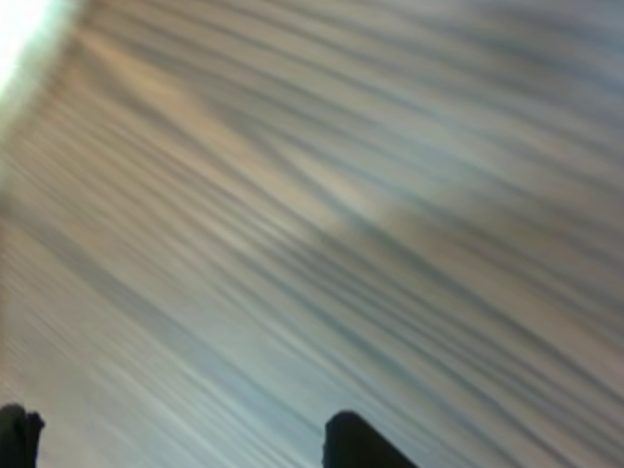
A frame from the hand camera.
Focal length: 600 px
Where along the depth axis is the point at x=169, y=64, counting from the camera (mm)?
183
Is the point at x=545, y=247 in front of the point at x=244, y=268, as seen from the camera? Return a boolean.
true
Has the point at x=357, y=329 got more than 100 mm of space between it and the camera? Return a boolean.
true
